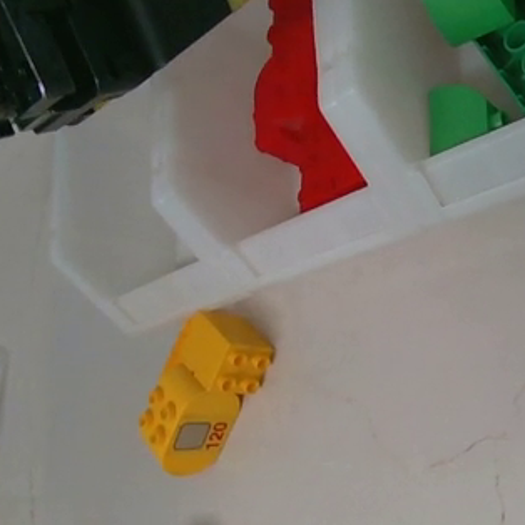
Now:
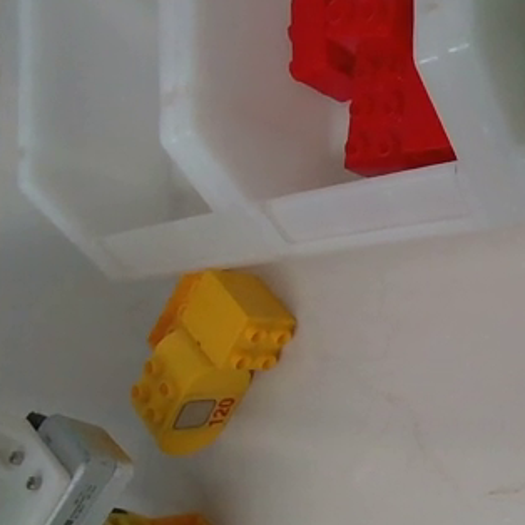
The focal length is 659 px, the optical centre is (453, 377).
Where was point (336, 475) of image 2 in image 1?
[311, 475]
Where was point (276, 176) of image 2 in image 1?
[246, 225]
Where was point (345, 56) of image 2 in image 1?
[296, 128]
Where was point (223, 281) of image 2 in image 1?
[210, 318]
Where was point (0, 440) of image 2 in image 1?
moved
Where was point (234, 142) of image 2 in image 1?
[209, 199]
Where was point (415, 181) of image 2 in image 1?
[341, 207]
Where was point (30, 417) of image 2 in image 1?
moved
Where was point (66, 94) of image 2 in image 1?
[88, 187]
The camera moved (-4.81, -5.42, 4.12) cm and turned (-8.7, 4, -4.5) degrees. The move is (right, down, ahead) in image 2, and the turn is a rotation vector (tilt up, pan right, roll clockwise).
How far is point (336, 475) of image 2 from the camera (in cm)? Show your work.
Match in image 1: (311, 475)
Lens distortion: small
Corrected for the turn = (311, 475) rotated by (8.7, -4, 4.5) degrees = (260, 362)
Parallax in y = 362 - 475 = -113 px
Pixels from centre = 362 - 377 = -15 px
Depth = (focal length * move down - pixels from centre * move ahead) / parallax = (659 * (-5.42) - (-15) * 4.12) / (-113) = (-3571.78 - (-61.8)) / (-113) = -3509.98 / (-113) = 31.1 cm
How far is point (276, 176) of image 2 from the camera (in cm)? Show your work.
Match in image 1: (246, 225)
Lens distortion: small
Corrected for the turn = (246, 225) rotated by (8.7, -4, 4.5) degrees = (200, 90)
Parallax in y = 90 - 176 = -86 px
Pixels from centre = 90 - 377 = -287 px
Depth = (focal length * move down - pixels from centre * move ahead) / parallax = (659 * (-5.42) - (-287) * 4.12) / (-86) = (-3571.78 - (-1182.44)) / (-86) = -2389.34 / (-86) = 27.8 cm
